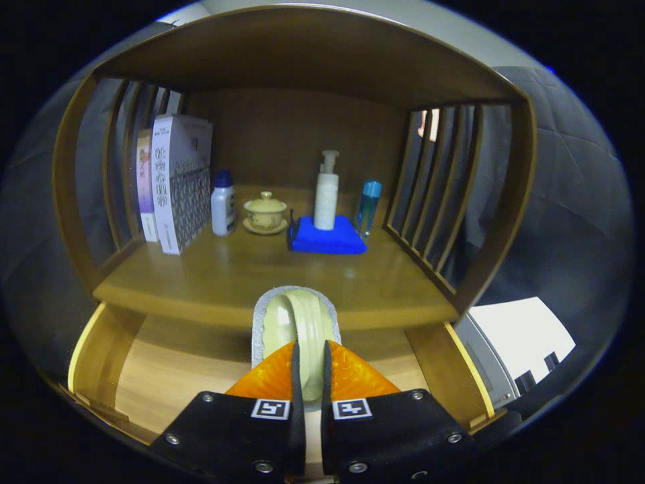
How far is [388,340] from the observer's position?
340 millimetres

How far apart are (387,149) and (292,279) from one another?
15.86 inches

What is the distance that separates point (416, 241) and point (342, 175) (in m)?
0.23

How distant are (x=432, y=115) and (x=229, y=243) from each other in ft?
1.61

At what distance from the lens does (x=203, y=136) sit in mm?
322

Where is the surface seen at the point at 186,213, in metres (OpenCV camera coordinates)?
(-0.229, -0.058, 0.319)

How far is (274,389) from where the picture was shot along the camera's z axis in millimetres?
76

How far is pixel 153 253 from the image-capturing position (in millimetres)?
293

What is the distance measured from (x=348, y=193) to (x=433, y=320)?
37.0cm

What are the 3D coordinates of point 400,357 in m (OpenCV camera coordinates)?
(0.135, 0.219, 0.305)

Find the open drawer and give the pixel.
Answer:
(177, 363)

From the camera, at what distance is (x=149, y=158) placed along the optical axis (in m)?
0.25

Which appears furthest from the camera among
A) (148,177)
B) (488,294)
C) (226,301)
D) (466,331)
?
(488,294)

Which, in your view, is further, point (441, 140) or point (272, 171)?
point (272, 171)

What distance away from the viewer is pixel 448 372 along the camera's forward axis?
0.718 ft

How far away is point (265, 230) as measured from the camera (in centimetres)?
39.9

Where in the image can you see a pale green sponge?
[299, 326]

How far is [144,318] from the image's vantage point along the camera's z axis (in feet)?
0.89

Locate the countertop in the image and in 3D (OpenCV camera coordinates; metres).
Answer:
(224,275), at (-0.134, 0.053, 0.279)

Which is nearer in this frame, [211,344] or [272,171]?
[211,344]
